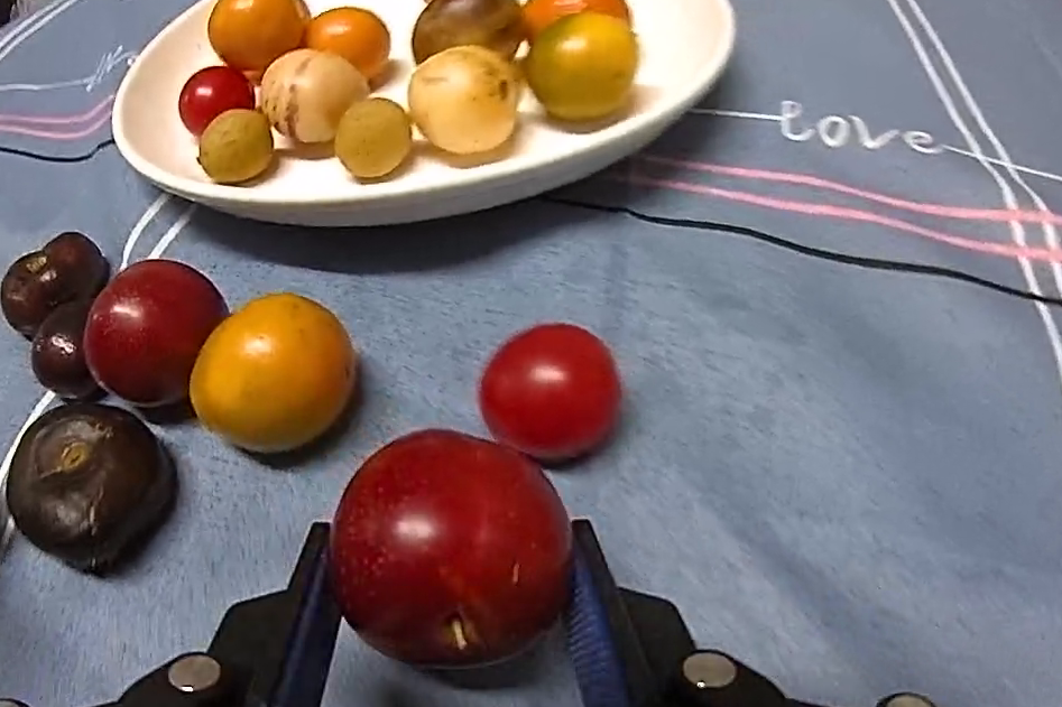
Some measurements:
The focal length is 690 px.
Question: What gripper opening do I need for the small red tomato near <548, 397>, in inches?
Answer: The breadth of the small red tomato near <548, 397> is about 1.2 inches.

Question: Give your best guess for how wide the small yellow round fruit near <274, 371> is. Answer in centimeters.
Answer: The true width of the small yellow round fruit near <274, 371> is 3.6 centimeters.

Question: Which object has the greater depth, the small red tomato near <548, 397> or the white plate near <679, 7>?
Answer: Of the two, the small red tomato near <548, 397> and the white plate near <679, 7>, the farther is the white plate.

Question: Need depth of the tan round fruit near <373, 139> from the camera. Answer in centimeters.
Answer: The distance between the lens and the tan round fruit near <373, 139> is 21.4 centimeters.

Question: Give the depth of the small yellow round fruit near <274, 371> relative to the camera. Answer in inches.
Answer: The depth of the small yellow round fruit near <274, 371> is 5.9 inches.

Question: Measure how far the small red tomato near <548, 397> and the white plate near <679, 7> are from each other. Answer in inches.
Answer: The segment joining the small red tomato near <548, 397> and the white plate near <679, 7> has a length of 8.0 inches.

